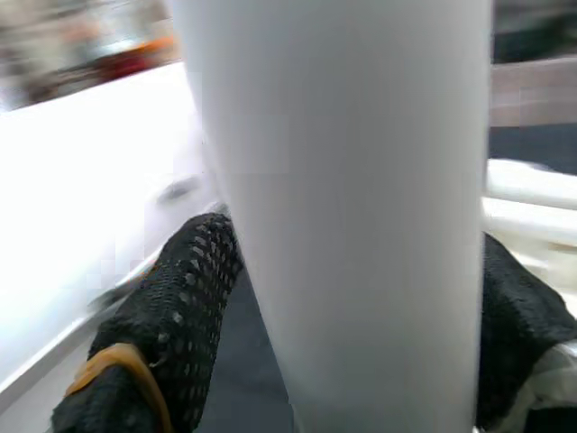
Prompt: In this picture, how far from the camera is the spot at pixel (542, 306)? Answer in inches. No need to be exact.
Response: 2 inches

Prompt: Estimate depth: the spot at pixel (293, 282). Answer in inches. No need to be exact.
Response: 2 inches

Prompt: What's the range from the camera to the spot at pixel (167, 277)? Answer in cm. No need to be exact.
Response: 6 centimeters

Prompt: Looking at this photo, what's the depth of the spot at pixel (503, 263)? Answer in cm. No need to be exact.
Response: 7 centimeters

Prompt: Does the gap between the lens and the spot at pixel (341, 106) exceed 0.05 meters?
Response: no

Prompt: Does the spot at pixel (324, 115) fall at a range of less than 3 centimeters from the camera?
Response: no

